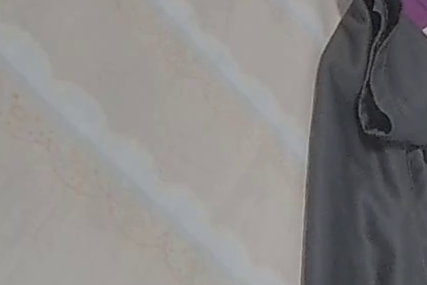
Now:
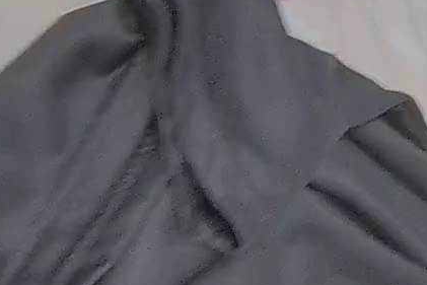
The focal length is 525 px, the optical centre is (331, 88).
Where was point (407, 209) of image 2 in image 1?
out of view
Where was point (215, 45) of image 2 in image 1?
[389, 75]
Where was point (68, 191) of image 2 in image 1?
[324, 153]
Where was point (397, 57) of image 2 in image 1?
out of view
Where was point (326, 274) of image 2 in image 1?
out of view
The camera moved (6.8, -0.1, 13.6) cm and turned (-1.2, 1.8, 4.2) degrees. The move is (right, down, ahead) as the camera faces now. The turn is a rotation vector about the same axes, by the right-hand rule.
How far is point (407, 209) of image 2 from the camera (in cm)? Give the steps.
Same point in image 1: out of view, so can't triangulate
Estimated depth ≈ 27.3 cm
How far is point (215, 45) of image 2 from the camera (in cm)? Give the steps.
Same point in image 1: (389, 75)
Lens distortion: small
Without the rotation = (389, 75) rotated by (1.2, -1.8, -4.2) degrees = (371, 60)
Shift in x = 371 - 215 = 156 px
Pixels from centre = 371 - 331 = 40 px
Depth = (focal length × move right - pixels from centre × move ahead) / shift = (525 × 6.8 - 40 × 13.6) / 156 = (3570 - 544) / 156 = 3026 / 156 = 19.4 cm
